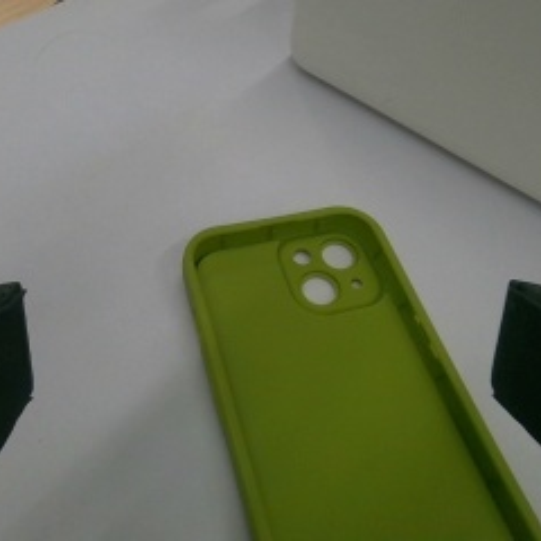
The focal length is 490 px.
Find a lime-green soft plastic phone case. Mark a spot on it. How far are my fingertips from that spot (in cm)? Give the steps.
Where the fingertips would meet: at (251, 302), depth: about 11.4 cm
Lime-green soft plastic phone case: at (370, 463), depth: about 14.7 cm
Forward = object depth - fingertip depth = 14.7 - 11.4 = 3.3 cm
Right of the fingertips: about 3.9 cm
Down from the fingertips: about 5.1 cm
Straight-line distance = sqrt(forward^2 + right^2 + down^2) = sqrt(3.3^2 + 3.9^2 + 5.1^2) = 7.2 cm
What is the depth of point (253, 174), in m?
0.213
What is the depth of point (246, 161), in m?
0.217
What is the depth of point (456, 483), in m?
0.144
